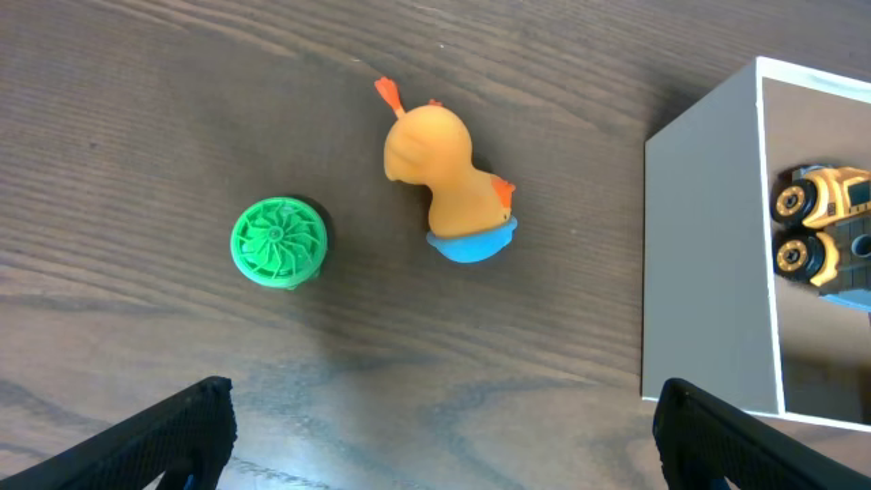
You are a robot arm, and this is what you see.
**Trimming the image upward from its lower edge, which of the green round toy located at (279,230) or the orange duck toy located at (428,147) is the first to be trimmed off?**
the green round toy

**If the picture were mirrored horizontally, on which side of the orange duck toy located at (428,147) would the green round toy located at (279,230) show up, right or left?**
right

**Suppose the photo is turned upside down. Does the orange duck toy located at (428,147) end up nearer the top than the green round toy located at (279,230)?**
no

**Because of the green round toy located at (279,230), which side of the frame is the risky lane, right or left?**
left

